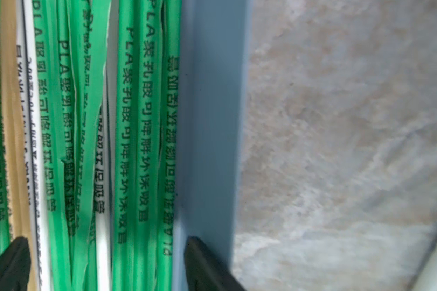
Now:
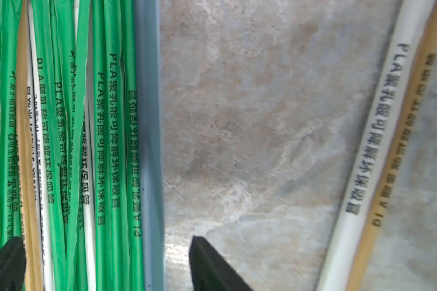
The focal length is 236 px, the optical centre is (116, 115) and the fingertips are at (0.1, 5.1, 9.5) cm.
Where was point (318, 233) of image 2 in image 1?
[406, 258]
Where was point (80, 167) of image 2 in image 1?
[94, 164]
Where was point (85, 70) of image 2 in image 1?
[108, 22]
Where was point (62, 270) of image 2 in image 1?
out of view
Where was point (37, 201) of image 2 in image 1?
[32, 206]
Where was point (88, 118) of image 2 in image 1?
[106, 96]
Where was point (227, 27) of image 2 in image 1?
out of view
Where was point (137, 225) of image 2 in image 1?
[167, 241]
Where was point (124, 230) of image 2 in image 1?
[151, 248]
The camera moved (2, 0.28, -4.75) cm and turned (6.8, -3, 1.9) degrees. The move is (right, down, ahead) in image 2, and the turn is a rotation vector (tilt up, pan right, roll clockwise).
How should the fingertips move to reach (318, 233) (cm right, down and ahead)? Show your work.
Match in image 1: (406, 258)
Lens distortion: small
With the camera's turn undone = (406, 258) rotated by (-6.8, 3, -1.9) degrees = (473, 301)
Parallax in x = 473 - 318 = 155 px
Pixels from centre = 473 - 116 = 357 px
Depth = (focal length * move right - pixels from centre * move ahead) / parallax = (236 * 2 - 357 * (-4.75)) / 155 = (472 - (-1695.75)) / 155 = 2167.75 / 155 = 14.0 cm
Right of the camera ~ 12.0 cm
Down from the camera ~ 6.5 cm
From the fingertips = (right, down, depth) - fingertips = (12.0, 6.5, 14.0) - (0.1, 5.1, 9.5) = (11.9, 1.4, 4.5) cm
Between the fingers? no
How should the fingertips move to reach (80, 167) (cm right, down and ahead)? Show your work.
Match in image 1: (94, 164)
Lens distortion: small
With the camera's turn undone = (94, 164) rotated by (-6.8, 3, -1.9) degrees = (108, 194)
Parallax in x = 108 - 80 = 28 px
Pixels from centre = 108 - 116 = -8 px
Depth = (focal length * move right - pixels from centre * move ahead) / parallax = (236 * 2 - (-8) * (-4.75)) / 28 = (472 - 38) / 28 = 434 / 28 = 15.5 cm
Right of the camera ~ -2.4 cm
Down from the camera ~ 3.2 cm
From the fingertips = (right, down, depth) - fingertips = (-2.4, 3.2, 15.5) - (0.1, 5.1, 9.5) = (-2.5, -1.9, 6.0) cm
Between the fingers? no
